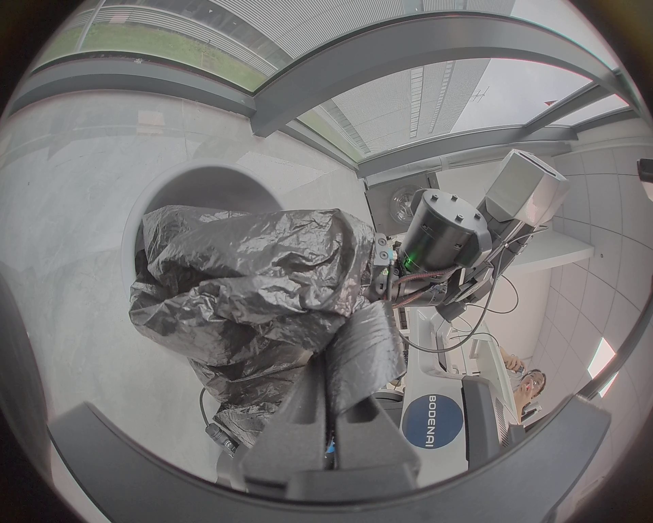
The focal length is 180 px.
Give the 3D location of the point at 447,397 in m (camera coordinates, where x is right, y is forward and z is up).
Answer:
(0.156, 0.165, -0.178)

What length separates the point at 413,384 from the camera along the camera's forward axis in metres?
0.212

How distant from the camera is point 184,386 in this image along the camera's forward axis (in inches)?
9.07

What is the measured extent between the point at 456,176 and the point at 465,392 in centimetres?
214.7

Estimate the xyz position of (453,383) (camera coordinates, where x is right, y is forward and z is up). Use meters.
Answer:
(0.175, 0.182, -0.170)

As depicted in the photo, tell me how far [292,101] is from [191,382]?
2.412 ft

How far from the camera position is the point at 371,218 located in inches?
77.67

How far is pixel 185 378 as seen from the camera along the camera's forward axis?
237mm

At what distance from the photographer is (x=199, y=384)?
25.6cm

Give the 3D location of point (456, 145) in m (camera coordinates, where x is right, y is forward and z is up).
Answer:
(1.191, 1.208, 1.080)

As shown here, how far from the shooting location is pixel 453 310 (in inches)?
14.43

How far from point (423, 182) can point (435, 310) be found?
179.3cm

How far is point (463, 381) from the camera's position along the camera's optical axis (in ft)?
0.577

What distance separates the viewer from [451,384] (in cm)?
18.3

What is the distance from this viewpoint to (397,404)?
22.2 centimetres
